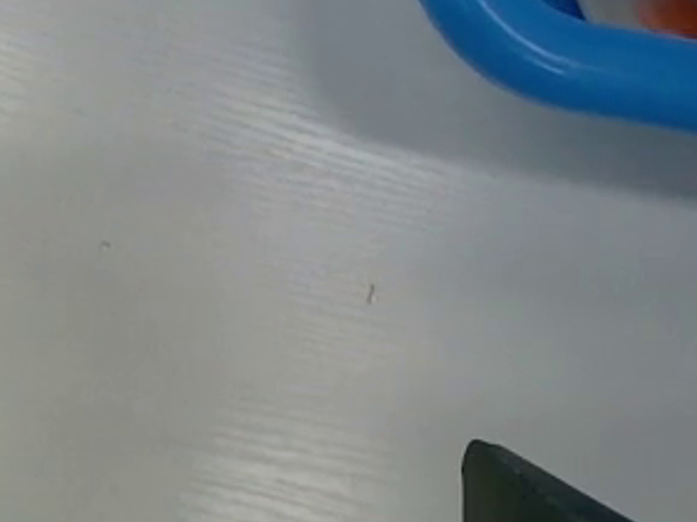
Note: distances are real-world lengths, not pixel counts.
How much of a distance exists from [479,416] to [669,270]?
0.081 metres

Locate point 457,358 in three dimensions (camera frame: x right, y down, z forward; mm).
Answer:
(37, 34, 336)

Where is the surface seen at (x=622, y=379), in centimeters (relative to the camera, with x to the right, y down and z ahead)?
(9.4, 4.2, 34.6)

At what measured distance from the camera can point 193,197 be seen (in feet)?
1.039

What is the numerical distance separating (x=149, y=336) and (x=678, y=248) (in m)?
0.182

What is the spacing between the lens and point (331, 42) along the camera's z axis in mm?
319

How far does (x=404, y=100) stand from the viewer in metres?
0.324

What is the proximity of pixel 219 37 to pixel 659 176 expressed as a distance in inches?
6.04

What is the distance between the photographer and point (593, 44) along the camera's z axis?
26.2cm

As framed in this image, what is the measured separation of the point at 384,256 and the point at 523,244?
0.154 feet

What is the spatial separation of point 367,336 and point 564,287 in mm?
69

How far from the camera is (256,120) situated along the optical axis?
31.7 centimetres

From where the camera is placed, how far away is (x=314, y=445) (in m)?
0.331

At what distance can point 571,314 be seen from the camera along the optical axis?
0.341 metres

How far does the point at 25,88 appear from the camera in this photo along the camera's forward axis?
1.000 feet

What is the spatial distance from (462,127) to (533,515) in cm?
22.2

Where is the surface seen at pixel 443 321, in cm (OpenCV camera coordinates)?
(3.1, 2.1, 33.4)

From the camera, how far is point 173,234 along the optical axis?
1.039 feet
